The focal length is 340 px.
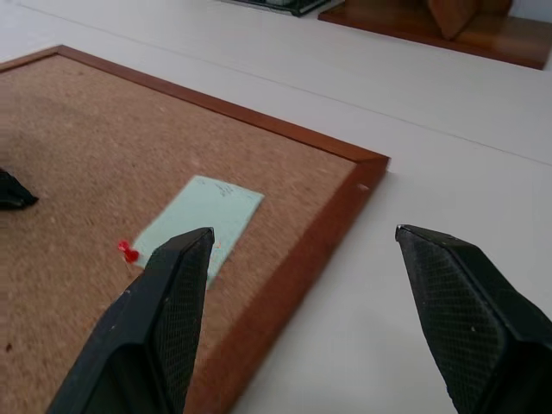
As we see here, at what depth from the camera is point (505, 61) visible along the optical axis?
389 mm

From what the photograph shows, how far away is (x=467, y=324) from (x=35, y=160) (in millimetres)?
271

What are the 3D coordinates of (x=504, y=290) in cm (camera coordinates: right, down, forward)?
(4.5, 1.6, 6.5)

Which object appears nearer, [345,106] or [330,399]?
[330,399]

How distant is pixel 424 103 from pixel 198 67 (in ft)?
0.780

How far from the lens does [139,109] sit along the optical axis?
28.7cm

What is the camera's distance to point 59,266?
174 millimetres

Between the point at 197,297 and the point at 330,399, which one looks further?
the point at 330,399

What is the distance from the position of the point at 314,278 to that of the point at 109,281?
0.102 m

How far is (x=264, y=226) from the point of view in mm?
195

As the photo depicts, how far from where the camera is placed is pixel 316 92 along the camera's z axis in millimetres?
330

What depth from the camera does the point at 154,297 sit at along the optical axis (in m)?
0.065

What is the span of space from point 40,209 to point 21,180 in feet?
0.116

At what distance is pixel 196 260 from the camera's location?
0.288ft

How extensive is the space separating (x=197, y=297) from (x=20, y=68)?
389 mm

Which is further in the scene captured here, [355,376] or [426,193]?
[426,193]

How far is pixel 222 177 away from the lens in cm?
22.6

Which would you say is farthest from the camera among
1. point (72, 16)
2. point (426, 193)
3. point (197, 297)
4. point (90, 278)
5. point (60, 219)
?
point (72, 16)

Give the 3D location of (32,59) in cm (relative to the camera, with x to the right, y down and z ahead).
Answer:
(-25.4, -15.7, 35.6)

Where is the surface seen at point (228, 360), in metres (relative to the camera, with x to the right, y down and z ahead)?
(-0.017, 0.063, 0.140)

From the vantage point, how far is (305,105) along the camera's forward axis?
310 mm

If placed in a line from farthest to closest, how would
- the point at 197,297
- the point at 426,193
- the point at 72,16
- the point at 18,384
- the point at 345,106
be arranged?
1. the point at 72,16
2. the point at 345,106
3. the point at 426,193
4. the point at 18,384
5. the point at 197,297

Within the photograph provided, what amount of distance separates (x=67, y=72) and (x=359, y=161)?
306mm
